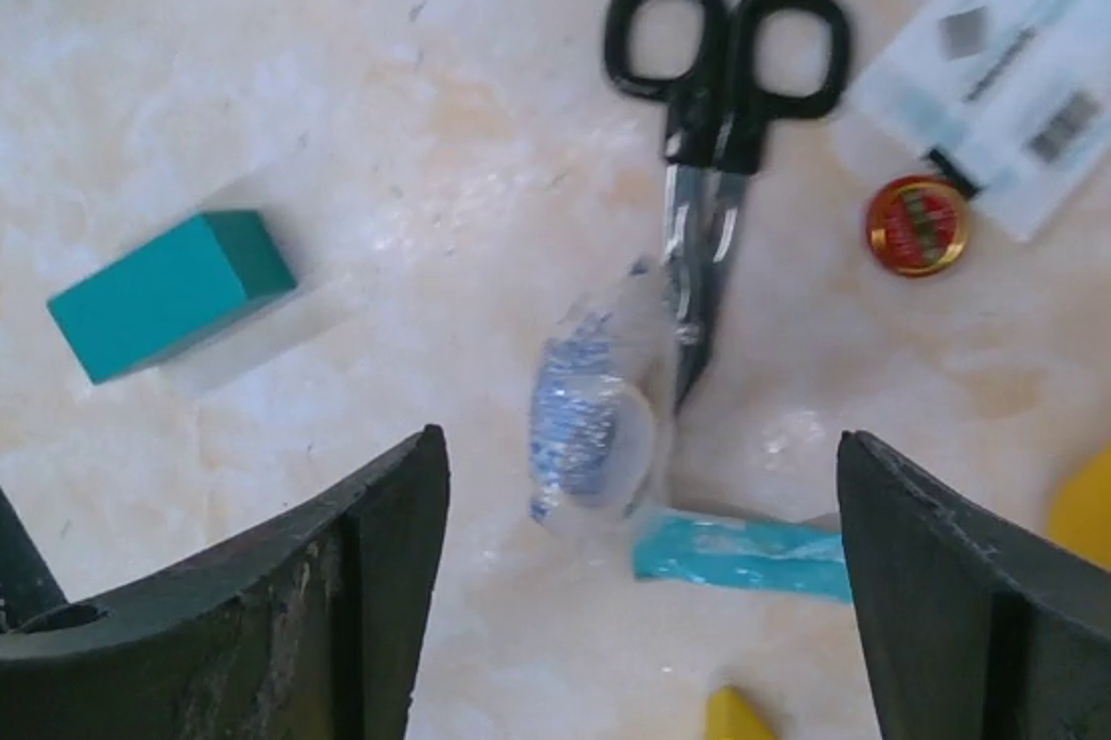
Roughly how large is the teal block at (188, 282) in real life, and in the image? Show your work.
Physical span: about 5.6 cm
Edges: (72, 348), (270, 237)
Span in the image = sqrt((270 - 72)^2 + (348 - 237)^2) = 227 px
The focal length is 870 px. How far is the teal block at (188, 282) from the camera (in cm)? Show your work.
Distance = focal length * physical span / span in the image = 870 * 5.6 / 227 = 21.5 cm
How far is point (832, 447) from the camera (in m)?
0.237
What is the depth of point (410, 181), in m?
0.232
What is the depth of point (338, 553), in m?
0.096
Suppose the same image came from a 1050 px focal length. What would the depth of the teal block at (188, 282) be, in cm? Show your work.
Distance = focal length * physical span / span in the image = 1050 * 5.6 / 227 = 25.9 cm
